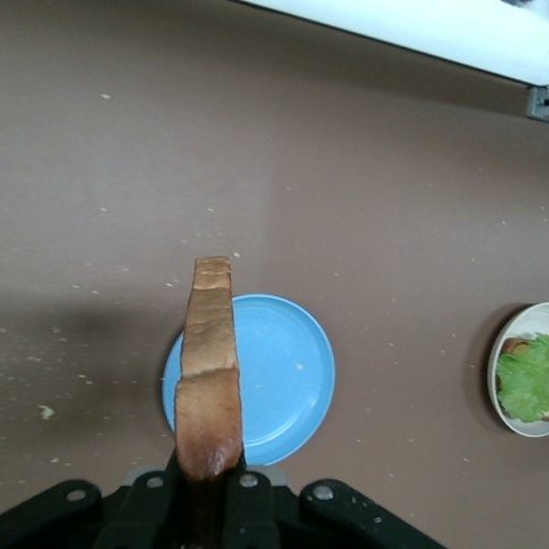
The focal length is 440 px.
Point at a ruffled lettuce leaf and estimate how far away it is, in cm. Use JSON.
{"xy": [541, 376], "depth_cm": 61.6}
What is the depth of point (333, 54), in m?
0.513
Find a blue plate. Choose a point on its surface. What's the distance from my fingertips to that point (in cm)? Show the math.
Where the fingertips would meet: pixel (211, 446), depth ≈ 16.4 cm
Blue plate: pixel (285, 351), depth ≈ 51.6 cm
Forward = object depth - fingertip depth = 51.6 - 16.4 = 35.2 cm
Right of the fingertips ≈ 6.3 cm
Down from the fingertips ≈ 2.2 cm
Total distance = sqrt(forward^2 + right^2 + down^2) = sqrt(35.2^2 + 6.3^2 + 2.2^2) = 35.8 cm
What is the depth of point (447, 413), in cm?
61.1
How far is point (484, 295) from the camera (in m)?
0.616
